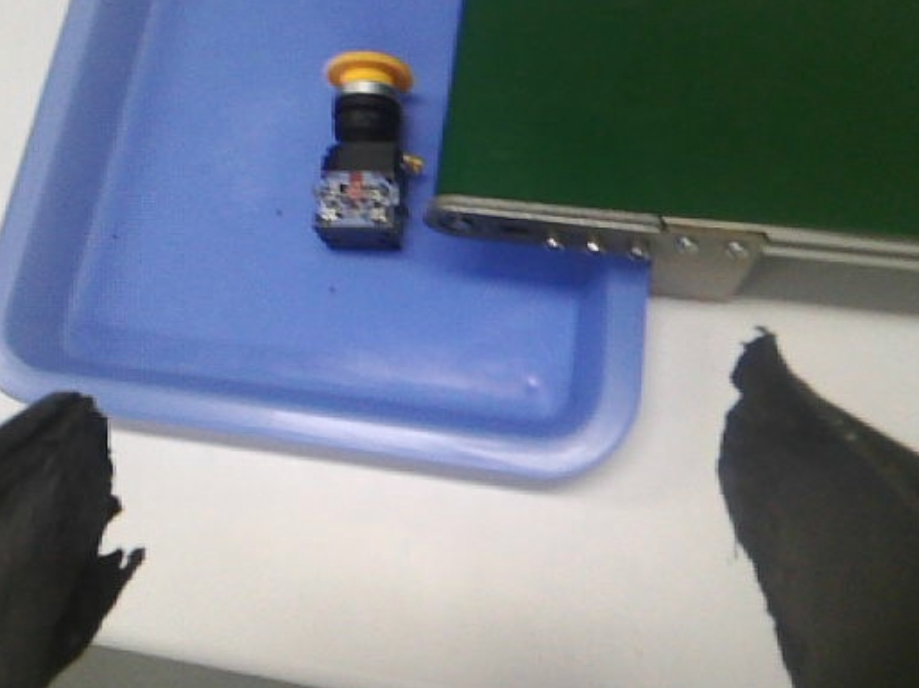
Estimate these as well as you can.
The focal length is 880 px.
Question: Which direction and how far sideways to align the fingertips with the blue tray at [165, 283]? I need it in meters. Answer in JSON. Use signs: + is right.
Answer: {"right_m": -0.103}

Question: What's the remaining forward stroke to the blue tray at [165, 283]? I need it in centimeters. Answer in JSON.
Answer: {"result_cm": 25.4}

